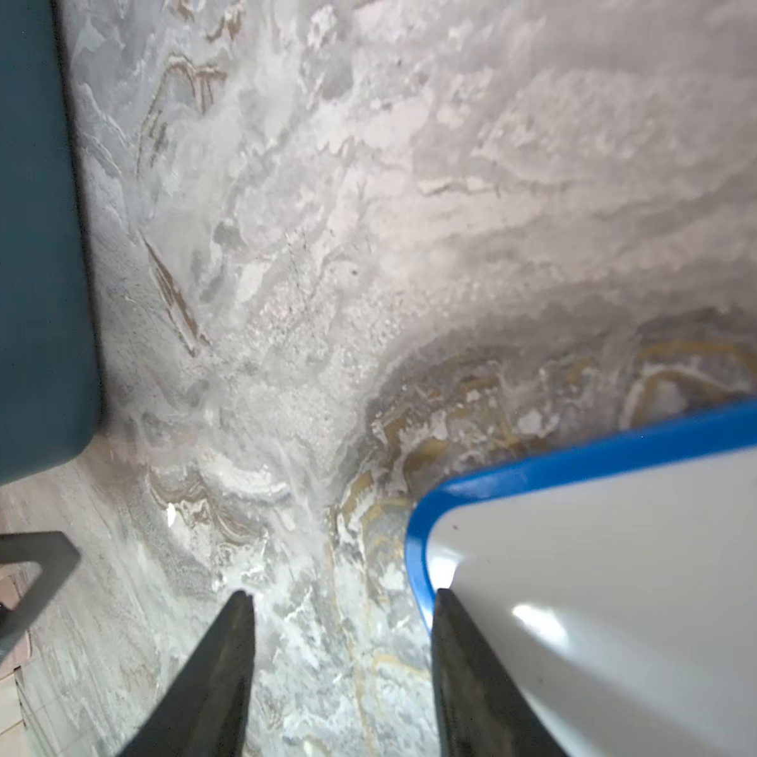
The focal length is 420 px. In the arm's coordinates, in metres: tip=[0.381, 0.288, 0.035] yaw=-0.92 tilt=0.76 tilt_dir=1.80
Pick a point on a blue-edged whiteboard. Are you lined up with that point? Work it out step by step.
Blue-edged whiteboard: pixel (714, 557)
Going straight down, the gripper lands at: (401, 569)
Error right in the image ~ 0.060 m
Error up in the image ~ 0.027 m
Image right, in the arm's axes = (cos(yaw), sin(yaw)) = (cos(-0.92), sin(-0.92)) = (0.606, -0.796)
Image up, in the arm's axes = (-sin(yaw), cos(yaw)) = (0.796, 0.606)
Move = error right * image right + error up * image up = 0.060 * (0.606, -0.796) + 0.027 * (0.796, 0.606) = (0.058, -0.031) m
Target = tip + move = (0.381, 0.288) + (0.058, -0.031) = (0.439, 0.257) m
Length of the move = sqrt(0.058**2 + (-0.031)**2) = 0.066 m
Lined up (within 0.02 m)? 0.066 >= 0.02, so no
